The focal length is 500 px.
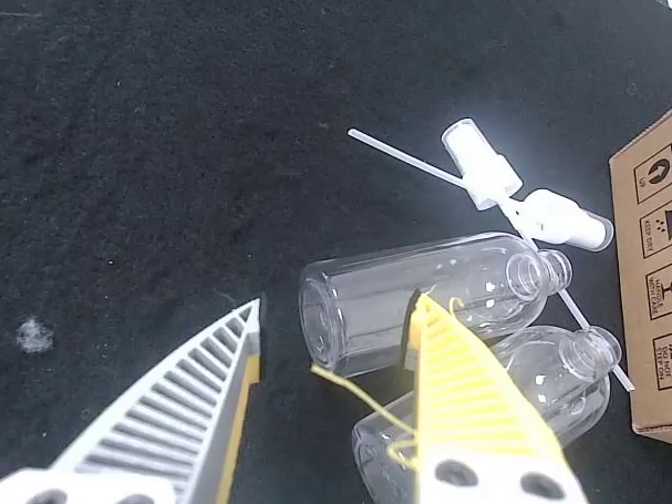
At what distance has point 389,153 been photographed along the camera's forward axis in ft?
0.813

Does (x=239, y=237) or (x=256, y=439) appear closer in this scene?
(x=256, y=439)

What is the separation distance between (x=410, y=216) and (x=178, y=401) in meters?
0.160

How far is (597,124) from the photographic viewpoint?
303 millimetres

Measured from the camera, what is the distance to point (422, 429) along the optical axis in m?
0.094

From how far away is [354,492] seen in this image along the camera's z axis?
0.179 meters

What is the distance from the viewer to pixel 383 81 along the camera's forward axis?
10.56 inches

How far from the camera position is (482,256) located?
19.5 cm

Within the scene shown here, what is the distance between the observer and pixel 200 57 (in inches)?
9.42

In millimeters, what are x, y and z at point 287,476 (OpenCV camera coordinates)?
(-17, 77, 175)

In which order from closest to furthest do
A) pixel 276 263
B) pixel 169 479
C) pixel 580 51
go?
pixel 169 479 < pixel 276 263 < pixel 580 51

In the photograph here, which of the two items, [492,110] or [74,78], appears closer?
[74,78]

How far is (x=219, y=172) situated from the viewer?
0.215 m

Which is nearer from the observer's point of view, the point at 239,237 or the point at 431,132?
the point at 239,237

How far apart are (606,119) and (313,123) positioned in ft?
0.608

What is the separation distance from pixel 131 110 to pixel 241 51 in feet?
0.215

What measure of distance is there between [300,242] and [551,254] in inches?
4.09

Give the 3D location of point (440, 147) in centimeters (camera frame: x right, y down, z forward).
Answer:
(5.3, -5.3, 26.0)

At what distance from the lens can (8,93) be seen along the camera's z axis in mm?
203

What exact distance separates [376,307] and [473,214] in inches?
3.95

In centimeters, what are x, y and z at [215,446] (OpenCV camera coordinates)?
(-2.2, 3.5, 9.1)

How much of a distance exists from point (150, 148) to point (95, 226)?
0.042 meters

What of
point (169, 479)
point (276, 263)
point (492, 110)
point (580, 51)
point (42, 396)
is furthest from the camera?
point (580, 51)
